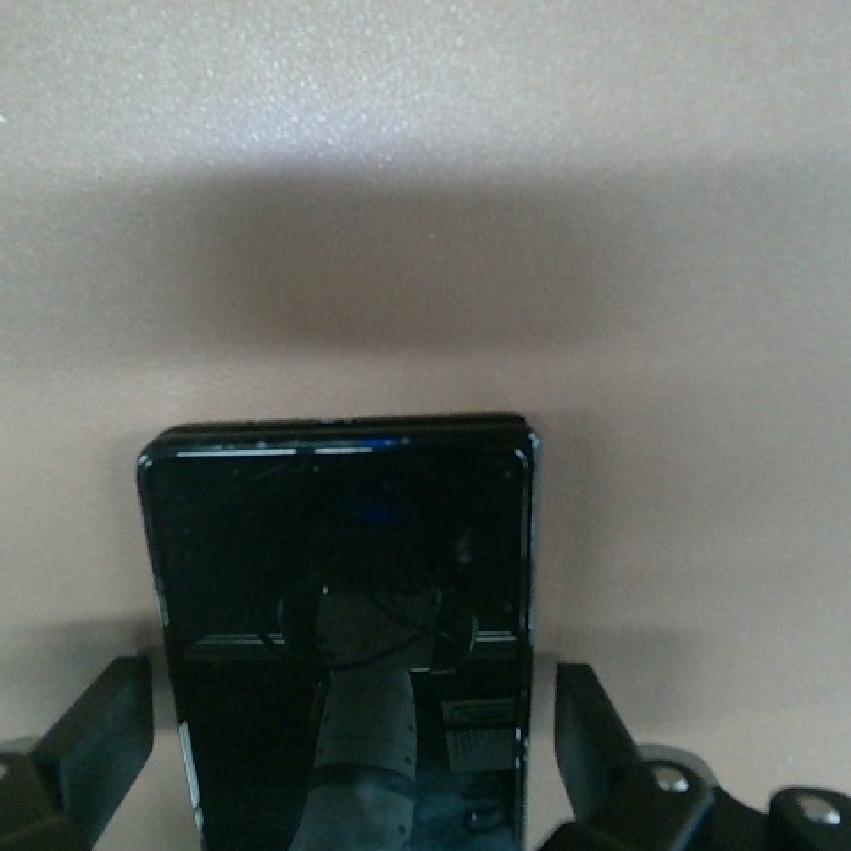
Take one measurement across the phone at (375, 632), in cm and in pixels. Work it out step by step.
True size ~ 7.1 cm
Edge pixels: (163, 632), (530, 632)
Apparent size = 530 - 163 = 367 px
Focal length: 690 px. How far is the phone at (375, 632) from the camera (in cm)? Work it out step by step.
Depth = focal length * true size / apparent size = 690 * 7.1 / 367 = 13.3 cm
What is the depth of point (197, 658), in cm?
13.4
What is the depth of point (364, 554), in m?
0.127
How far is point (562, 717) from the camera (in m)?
0.137
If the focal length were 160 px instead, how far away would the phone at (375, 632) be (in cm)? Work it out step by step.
Depth = focal length * true size / apparent size = 160 * 7.1 / 367 = 3.1 cm
